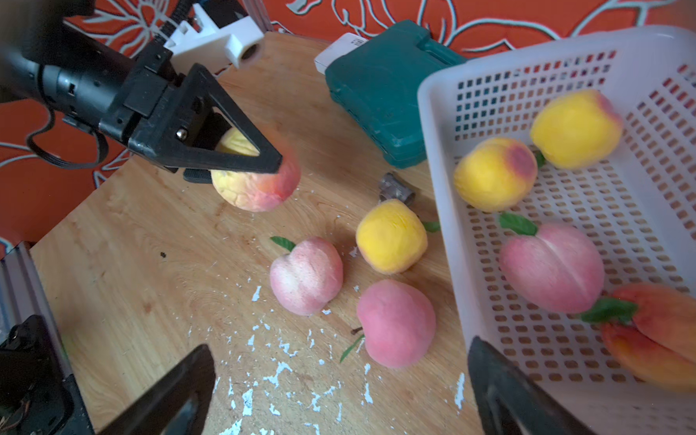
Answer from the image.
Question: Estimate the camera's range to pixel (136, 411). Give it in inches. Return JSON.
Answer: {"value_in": 2.6}

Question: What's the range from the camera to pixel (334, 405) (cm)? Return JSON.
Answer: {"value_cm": 26.8}

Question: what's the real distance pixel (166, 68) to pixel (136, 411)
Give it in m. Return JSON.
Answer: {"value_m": 0.204}

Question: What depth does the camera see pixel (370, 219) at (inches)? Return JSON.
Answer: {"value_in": 11.0}

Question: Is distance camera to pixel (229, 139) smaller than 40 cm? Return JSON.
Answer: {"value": true}

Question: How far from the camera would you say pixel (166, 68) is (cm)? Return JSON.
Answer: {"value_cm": 18.5}

